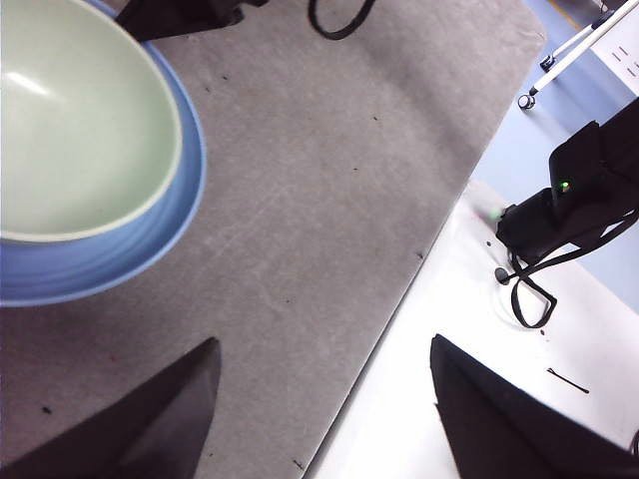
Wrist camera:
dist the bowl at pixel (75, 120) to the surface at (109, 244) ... 8.2 cm
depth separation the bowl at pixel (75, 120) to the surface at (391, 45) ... 28.9 cm
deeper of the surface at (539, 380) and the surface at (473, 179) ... The surface at (473, 179)
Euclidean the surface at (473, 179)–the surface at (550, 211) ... 10.8 cm
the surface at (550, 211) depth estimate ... 44.1 cm
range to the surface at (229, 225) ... 35.8 cm
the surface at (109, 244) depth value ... 26.1 cm
